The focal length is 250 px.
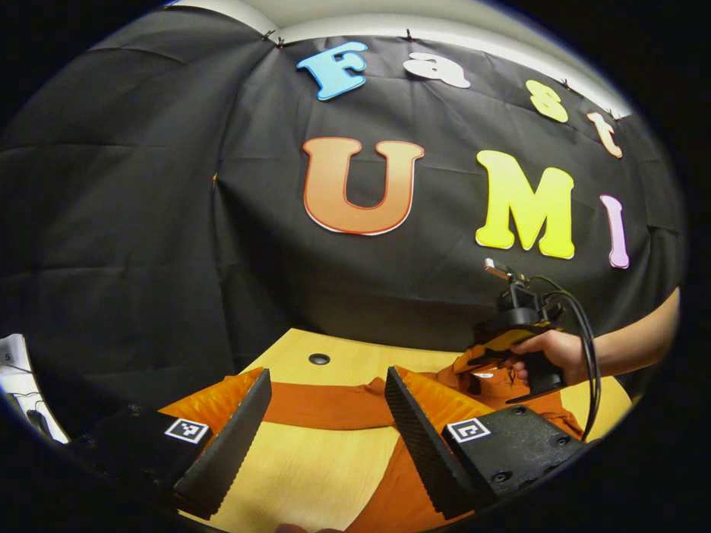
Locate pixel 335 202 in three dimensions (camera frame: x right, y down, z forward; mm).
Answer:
(-49, -184, 591)

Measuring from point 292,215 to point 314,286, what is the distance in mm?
222

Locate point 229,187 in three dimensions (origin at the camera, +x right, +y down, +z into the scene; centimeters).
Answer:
(-35.8, -26.1, 59.8)

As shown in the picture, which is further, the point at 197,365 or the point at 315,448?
the point at 197,365

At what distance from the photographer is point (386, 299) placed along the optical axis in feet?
1.997

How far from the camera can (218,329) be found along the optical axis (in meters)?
0.612

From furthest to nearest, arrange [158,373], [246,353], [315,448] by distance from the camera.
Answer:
[246,353] → [158,373] → [315,448]

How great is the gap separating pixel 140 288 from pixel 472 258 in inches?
32.82

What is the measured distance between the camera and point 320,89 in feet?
1.899

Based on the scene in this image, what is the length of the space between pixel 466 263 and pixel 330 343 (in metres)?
0.434

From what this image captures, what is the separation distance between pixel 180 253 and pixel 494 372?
0.895m

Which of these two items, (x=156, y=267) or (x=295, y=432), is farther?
(x=156, y=267)

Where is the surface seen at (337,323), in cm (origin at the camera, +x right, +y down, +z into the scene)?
(-4.9, 18.5, 67.0)

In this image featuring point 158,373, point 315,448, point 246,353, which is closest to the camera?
point 315,448

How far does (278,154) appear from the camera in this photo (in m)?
0.600

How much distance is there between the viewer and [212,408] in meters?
0.076

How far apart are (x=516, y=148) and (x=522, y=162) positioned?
56 millimetres

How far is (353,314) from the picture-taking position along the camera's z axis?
25.48 inches

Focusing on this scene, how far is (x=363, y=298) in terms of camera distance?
621mm

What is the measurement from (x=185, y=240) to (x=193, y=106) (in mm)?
505

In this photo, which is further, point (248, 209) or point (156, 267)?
point (248, 209)

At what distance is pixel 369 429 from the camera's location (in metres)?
0.325

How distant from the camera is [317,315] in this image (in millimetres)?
676
